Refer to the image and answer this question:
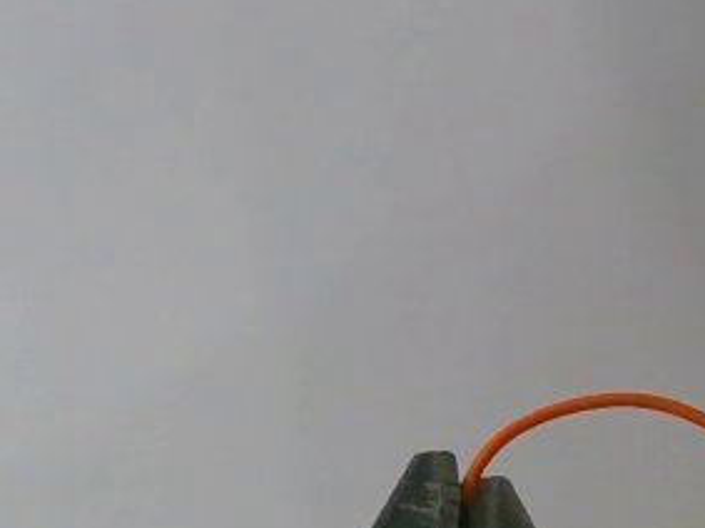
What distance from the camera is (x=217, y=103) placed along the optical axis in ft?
1.682

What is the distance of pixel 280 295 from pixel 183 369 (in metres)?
0.060

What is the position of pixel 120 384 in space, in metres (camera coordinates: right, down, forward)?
(-0.110, 0.059, 0.532)

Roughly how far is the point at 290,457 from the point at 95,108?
0.616 ft

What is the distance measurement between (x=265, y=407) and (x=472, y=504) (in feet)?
1.353

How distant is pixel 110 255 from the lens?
0.524 m

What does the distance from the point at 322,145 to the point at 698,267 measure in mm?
191

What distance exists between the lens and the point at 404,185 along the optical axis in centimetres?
51.5

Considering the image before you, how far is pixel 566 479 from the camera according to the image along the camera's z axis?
1.743 ft

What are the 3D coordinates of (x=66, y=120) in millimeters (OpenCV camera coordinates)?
(-129, -64, 516)

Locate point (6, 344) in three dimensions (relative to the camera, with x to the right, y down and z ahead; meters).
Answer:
(-0.163, 0.040, 0.531)

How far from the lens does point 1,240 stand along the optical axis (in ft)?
1.721

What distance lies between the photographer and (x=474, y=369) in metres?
0.525

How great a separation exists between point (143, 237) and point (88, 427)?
9.7 cm

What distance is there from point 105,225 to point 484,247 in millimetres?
178

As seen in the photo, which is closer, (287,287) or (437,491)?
(437,491)

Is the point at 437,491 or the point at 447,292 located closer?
the point at 437,491

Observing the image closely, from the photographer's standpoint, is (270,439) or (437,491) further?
(270,439)

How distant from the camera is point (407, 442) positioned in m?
0.531

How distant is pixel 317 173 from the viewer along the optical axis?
515 millimetres

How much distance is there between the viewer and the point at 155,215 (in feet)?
1.708
